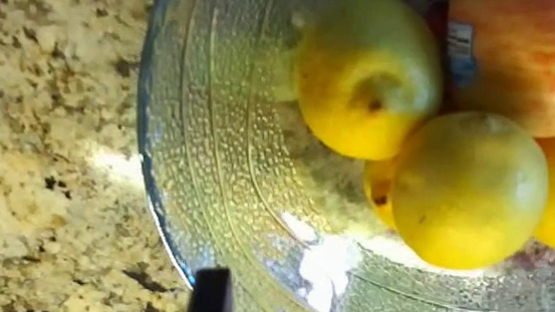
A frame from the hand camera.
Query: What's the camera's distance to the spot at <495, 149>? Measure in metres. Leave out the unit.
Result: 0.262
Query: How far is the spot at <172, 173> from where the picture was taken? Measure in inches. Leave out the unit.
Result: 11.4
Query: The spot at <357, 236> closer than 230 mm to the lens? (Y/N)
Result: N.
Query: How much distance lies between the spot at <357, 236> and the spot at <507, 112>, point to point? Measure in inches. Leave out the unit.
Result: 5.5
